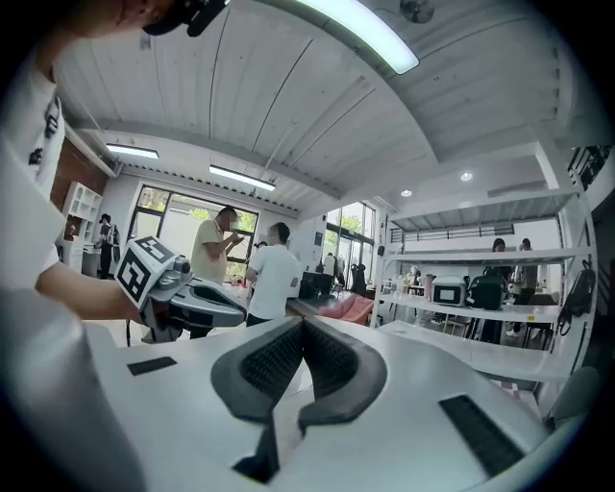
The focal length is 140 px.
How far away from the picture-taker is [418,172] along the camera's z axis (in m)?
1.687

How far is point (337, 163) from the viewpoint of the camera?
2215 mm

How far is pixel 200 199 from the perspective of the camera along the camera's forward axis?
346.9 centimetres

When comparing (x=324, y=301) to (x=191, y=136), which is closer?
(x=191, y=136)

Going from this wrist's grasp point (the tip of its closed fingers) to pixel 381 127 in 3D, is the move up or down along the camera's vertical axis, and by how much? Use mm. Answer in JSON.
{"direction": "up", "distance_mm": 1448}

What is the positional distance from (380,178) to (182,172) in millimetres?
4377

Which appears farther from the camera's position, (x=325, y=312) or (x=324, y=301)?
(x=324, y=301)

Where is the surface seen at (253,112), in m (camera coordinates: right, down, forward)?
(-0.653, -1.599, 1.360)

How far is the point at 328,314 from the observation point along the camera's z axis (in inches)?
86.61

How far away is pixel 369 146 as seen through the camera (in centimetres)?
171.3

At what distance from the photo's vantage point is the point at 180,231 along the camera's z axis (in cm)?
324.4

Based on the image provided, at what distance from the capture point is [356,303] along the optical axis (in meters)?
2.278

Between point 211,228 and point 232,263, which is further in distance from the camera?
point 232,263

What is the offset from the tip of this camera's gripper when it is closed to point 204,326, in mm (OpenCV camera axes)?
(-132, 59, 52)

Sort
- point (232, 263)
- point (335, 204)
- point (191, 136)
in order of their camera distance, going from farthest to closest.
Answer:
point (232, 263) > point (335, 204) > point (191, 136)

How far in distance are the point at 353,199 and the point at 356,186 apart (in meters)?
0.259

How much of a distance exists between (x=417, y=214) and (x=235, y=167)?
10.265 ft

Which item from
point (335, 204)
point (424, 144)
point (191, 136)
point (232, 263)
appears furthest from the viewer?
point (232, 263)

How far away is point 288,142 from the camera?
73.29 inches

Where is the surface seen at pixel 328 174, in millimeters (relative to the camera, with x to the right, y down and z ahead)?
(398, -1290, 2540)

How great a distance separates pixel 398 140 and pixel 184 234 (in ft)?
16.443

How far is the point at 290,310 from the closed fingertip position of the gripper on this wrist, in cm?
356.4

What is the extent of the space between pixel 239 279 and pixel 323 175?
335.2cm

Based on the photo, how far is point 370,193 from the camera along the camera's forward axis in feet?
8.054

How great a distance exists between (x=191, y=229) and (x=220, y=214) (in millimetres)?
2961

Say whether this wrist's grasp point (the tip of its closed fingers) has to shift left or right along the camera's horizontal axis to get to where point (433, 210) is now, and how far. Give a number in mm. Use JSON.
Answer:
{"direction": "right", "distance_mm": 1184}

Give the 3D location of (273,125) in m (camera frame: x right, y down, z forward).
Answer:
(-0.433, -1.540, 1.561)
